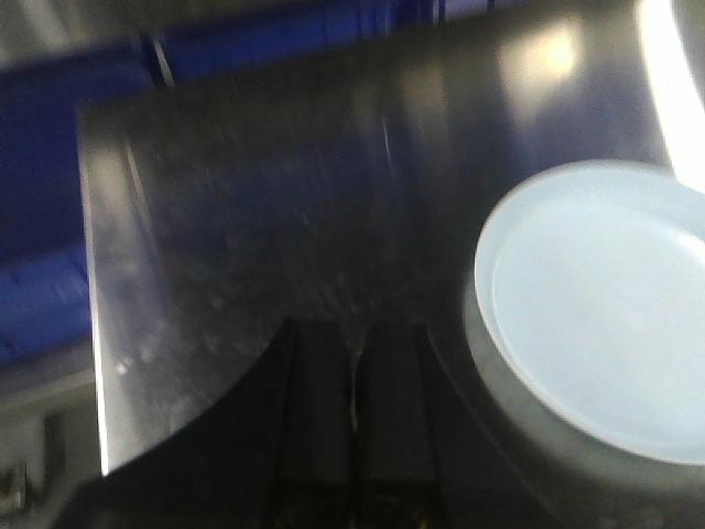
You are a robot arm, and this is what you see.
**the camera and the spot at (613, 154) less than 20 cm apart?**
no

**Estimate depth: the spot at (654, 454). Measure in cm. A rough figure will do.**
about 26 cm

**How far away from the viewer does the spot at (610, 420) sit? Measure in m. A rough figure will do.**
about 0.27 m

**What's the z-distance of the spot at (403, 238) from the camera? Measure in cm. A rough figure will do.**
about 35 cm

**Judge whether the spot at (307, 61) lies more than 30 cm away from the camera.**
yes

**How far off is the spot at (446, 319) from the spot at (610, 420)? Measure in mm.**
about 94 mm

